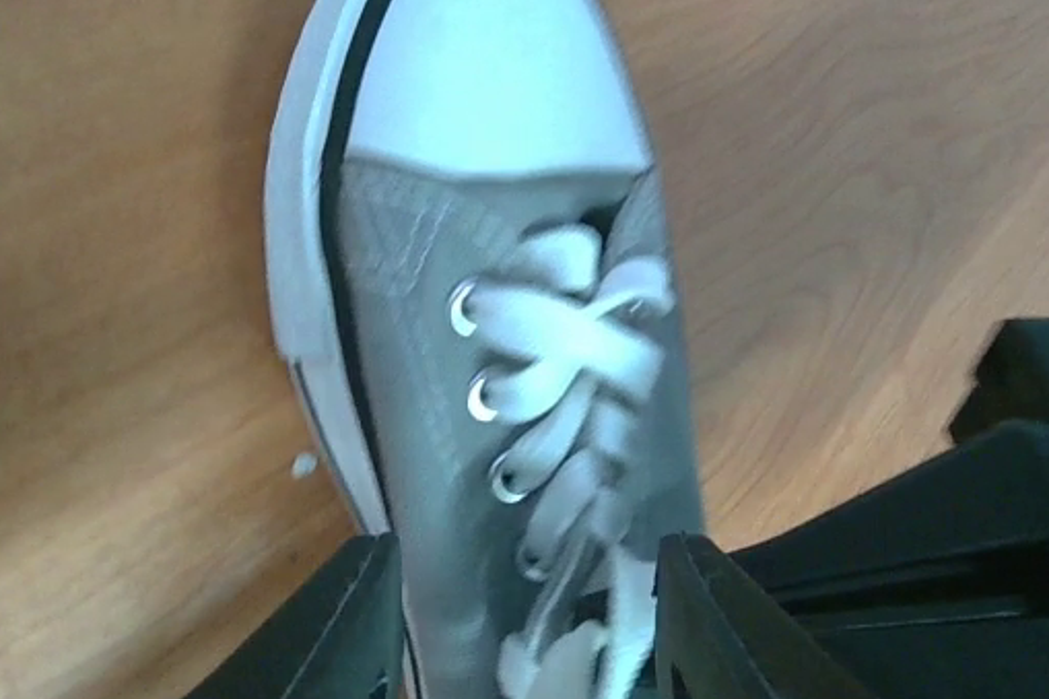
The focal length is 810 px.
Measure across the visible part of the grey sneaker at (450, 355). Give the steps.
True span ≈ 7.3 cm
Opposite edges: (295, 380), (678, 319)
Span in pixels = √((678 − 295)² + (380 − 319)²) = 388 px
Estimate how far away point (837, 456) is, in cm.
27.1
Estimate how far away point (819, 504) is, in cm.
26.2
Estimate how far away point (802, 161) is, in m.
0.275
